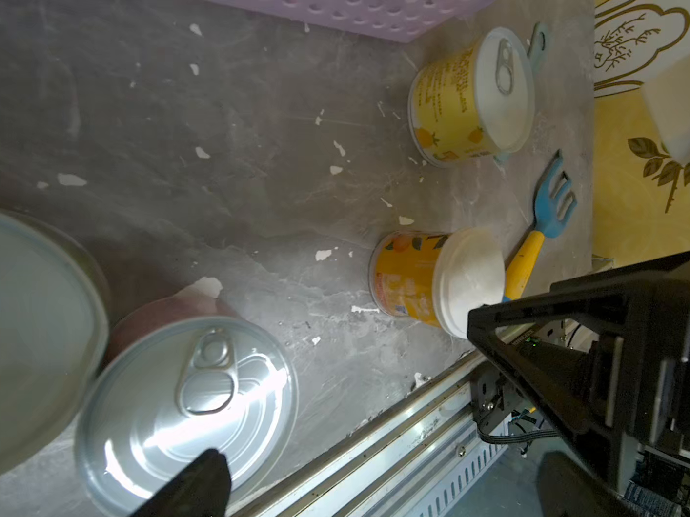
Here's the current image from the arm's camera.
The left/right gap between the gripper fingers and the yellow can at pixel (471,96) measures six centimetres right.
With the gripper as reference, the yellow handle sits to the right.
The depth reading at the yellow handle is thirty-six centimetres.
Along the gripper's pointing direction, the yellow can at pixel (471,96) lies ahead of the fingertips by eighteen centimetres.
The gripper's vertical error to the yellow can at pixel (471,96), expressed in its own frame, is nine centimetres up.
